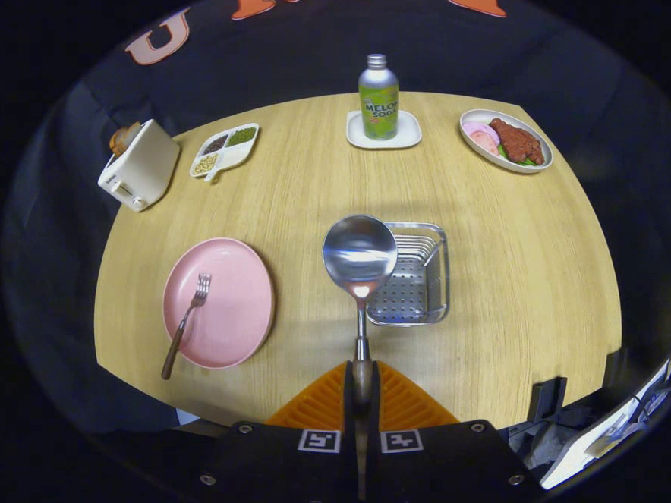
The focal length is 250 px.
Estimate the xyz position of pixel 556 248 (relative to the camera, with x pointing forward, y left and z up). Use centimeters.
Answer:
(26.3, -32.5, 1.2)

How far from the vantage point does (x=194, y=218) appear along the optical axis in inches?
16.66

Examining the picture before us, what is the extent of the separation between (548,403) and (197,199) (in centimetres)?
71.2

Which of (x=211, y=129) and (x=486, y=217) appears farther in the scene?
(x=211, y=129)

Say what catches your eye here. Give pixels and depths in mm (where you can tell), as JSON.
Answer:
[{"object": "spoon", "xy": [360, 259], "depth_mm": 145}, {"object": "wood-grain table", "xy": [517, 285], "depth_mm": 261}, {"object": "wire cutlery holder", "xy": [425, 273]}]

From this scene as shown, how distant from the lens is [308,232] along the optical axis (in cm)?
35.4

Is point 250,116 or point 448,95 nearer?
point 448,95

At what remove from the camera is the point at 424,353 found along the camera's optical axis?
258mm

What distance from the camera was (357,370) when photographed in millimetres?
120

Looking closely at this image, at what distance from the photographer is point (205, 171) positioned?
1.500 feet

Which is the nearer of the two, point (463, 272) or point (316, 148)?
point (463, 272)

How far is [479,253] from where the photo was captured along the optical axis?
290 millimetres

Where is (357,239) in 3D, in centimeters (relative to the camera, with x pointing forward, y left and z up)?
(14.8, -1.3, 0.8)

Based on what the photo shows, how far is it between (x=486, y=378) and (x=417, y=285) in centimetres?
16.7

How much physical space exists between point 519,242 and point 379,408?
1.070ft

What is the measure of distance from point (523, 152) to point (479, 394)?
454 mm

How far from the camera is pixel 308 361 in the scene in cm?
28.3

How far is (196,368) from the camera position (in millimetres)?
311
